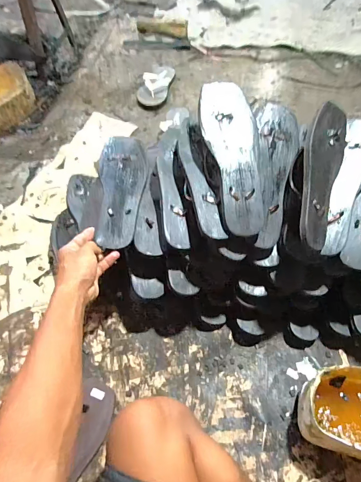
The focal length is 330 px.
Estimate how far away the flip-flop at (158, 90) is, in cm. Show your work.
Opposite edges: (162, 66), (147, 108)
True span ≈ 16.0 cm
Span in pixels = √((162 − 147)² + (108 − 66)²) = 45 px
Depth = focal length × true span / span in pixels = 330 × 16.0 / 45 = 117.3 cm
